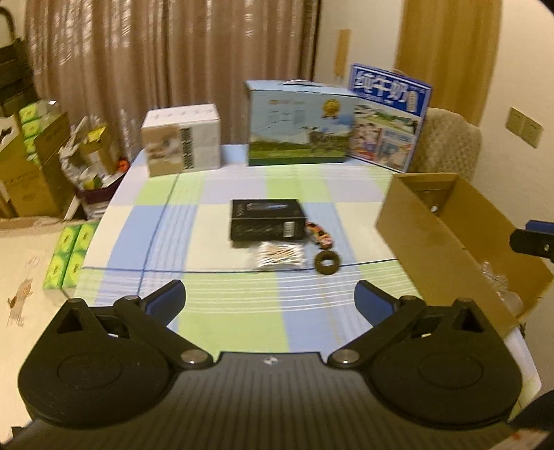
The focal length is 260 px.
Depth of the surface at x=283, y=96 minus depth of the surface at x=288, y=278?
0.143 m
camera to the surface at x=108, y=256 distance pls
0.396 m
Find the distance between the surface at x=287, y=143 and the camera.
0.628 m
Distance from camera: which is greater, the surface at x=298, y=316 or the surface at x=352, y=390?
the surface at x=298, y=316
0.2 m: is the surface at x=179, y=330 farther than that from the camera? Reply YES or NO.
YES
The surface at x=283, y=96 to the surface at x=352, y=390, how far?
0.592 m
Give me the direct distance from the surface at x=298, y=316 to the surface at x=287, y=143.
0.432 m
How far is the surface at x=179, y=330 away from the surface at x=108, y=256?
0.203 m
